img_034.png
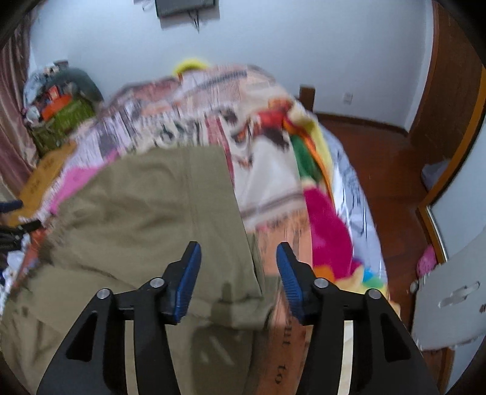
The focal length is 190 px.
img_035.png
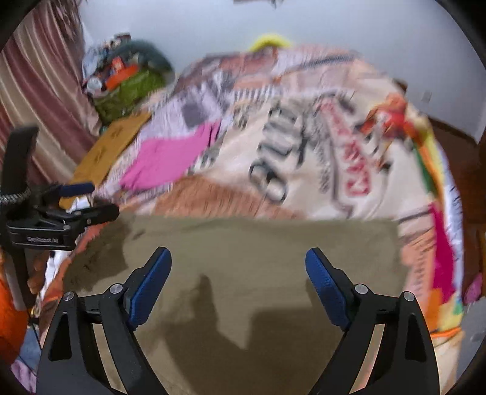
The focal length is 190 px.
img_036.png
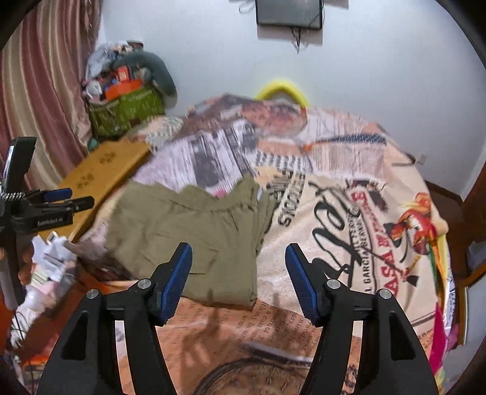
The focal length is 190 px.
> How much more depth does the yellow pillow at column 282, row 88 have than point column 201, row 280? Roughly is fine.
852 millimetres
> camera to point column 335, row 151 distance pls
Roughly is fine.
403 millimetres
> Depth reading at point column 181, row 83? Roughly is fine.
1236 millimetres
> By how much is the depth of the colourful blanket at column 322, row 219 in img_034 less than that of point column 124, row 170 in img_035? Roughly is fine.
193 millimetres
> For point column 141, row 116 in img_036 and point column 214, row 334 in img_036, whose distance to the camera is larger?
point column 141, row 116 in img_036
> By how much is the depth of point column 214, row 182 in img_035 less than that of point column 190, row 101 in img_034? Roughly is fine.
226 millimetres
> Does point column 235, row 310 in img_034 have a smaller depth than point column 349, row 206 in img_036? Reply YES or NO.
YES
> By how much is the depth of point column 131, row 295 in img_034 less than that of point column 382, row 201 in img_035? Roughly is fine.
121 millimetres
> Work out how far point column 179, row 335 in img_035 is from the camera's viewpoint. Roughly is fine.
123 millimetres
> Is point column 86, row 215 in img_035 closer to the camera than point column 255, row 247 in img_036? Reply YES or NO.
YES
